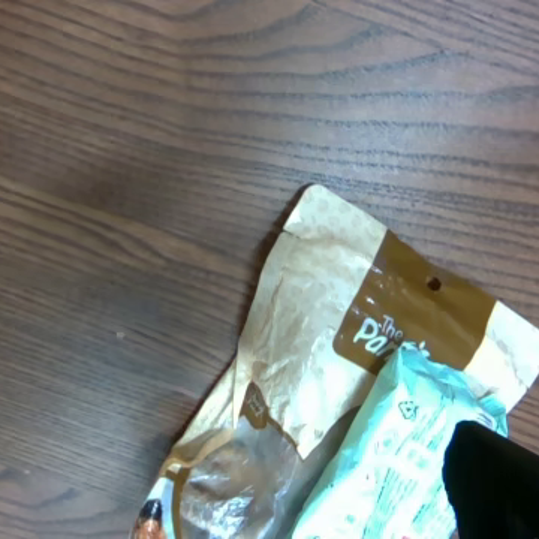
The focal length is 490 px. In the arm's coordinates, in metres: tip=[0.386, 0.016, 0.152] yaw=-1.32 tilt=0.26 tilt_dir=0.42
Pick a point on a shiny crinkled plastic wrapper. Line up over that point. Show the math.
Shiny crinkled plastic wrapper: pixel (354, 298)
Spot straight below the gripper: (220, 277)
Error right in the image ≈ 0.061 m
Error up in the image ≈ -0.002 m
Image right, in the arm's axes = (cos(yaw), sin(yaw)) = (cos(-1.32), sin(-1.32)) = (0.248, -0.969)
Image up, in the arm's axes = (-sin(yaw), cos(yaw)) = (0.969, 0.248)
Move = error right * image right + error up * image up = 0.061 * (0.248, -0.969) + (-0.002) * (0.969, 0.248) = (0.013, -0.060) m
New position = tip + move = (0.386, 0.016) + (0.013, -0.060) = (0.399, -0.044) m
Distance to move = sqrt(0.013^2 + (-0.060)^2) = 0.061 m
Lined up before the move (within 0.02 m)? 0.061 >= 0.02, so no
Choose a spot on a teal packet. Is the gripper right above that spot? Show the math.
Teal packet: pixel (378, 496)
Spot straight below the gripper: (220, 277)
Error right in the image ≈ 0.073 m
Error up in the image ≈ -0.087 m
Image right, in the arm's axes = (cos(yaw), sin(yaw)) = (cos(-1.32), sin(-1.32)) = (0.248, -0.969)
Image up, in the arm's axes = (-sin(yaw), cos(yaw)) = (0.969, 0.248)
Move = error right * image right + error up * image up = 0.073 * (0.248, -0.969) + (-0.087) * (0.969, 0.248) = (-0.066, -0.092) m
New position = tip + move = (0.386, 0.016) + (-0.066, -0.092) = (0.320, -0.076) m
Distance to move = sqrt((-0.066)^2 + (-0.092)^2) = 0.113 m
Lined up (within 0.02 m)? 0.113 >= 0.02, so no
